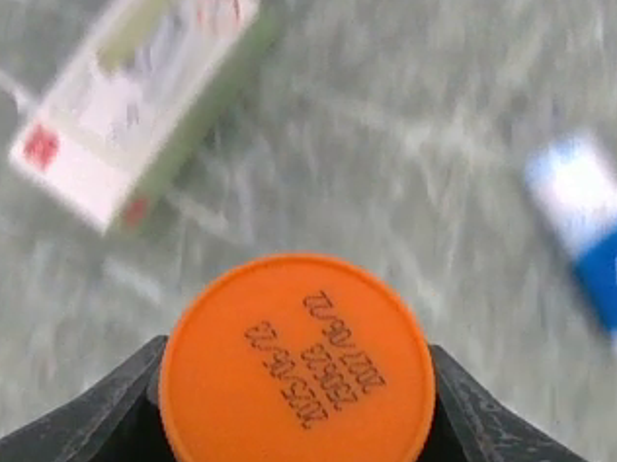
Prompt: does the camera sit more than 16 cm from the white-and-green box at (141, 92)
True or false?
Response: True

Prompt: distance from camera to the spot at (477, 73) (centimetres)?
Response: Roughly 32.4 cm.

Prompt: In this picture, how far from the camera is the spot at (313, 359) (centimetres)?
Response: I'd estimate 10.5 cm.

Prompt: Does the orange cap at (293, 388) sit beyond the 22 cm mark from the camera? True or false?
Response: False

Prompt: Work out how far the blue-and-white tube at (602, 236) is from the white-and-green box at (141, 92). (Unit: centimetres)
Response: My estimate is 18.5 cm.

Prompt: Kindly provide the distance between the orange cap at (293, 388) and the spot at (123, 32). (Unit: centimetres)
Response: Close to 24.3 cm.

